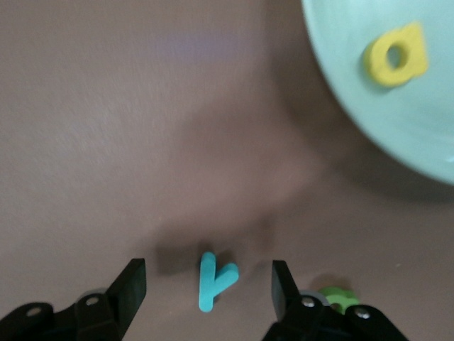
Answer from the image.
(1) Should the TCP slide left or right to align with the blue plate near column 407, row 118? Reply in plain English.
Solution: Measured against the claw, the blue plate lies right.
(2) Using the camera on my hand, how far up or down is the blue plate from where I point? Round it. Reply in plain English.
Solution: In the end effector frame, the vertical misalignment between the approach axis and the blue plate is 9 cm up.
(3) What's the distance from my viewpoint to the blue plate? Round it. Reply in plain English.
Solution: From the viewpoint of this photo, the blue plate is 13 cm away.
